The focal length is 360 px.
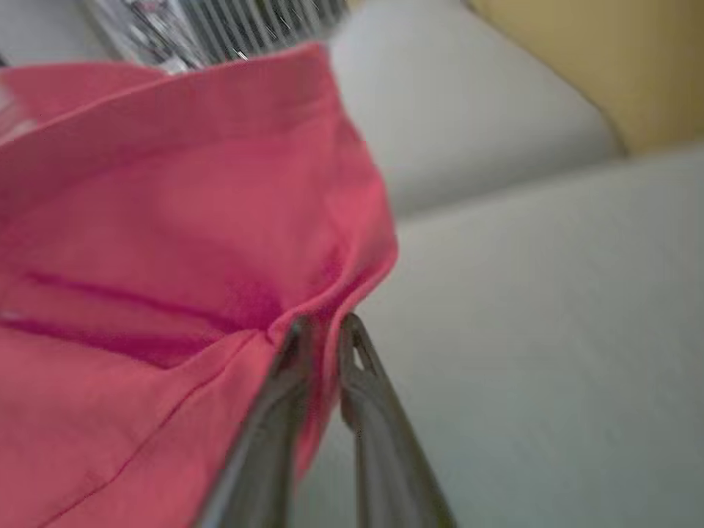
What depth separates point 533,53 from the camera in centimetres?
56.6

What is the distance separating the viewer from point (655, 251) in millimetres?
216

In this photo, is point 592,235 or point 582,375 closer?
point 582,375

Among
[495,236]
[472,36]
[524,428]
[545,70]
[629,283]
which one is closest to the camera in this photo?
[524,428]

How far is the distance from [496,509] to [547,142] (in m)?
0.439

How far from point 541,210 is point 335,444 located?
220 mm

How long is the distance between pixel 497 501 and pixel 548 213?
19.9 centimetres

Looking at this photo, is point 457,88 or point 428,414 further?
point 457,88

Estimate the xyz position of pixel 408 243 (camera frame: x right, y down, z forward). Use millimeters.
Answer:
(46, -17, 307)

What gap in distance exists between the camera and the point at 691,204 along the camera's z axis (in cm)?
23.4

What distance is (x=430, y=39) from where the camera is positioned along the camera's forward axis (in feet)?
2.524

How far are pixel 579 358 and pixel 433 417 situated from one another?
7.8cm

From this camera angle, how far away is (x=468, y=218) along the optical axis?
30.6 cm

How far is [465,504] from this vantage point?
157mm

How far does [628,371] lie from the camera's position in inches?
6.84

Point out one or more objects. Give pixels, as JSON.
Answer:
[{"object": "garment", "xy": [143, 241]}]

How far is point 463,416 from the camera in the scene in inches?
7.27

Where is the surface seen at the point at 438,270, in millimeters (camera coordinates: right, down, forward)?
(62, 6, 268)
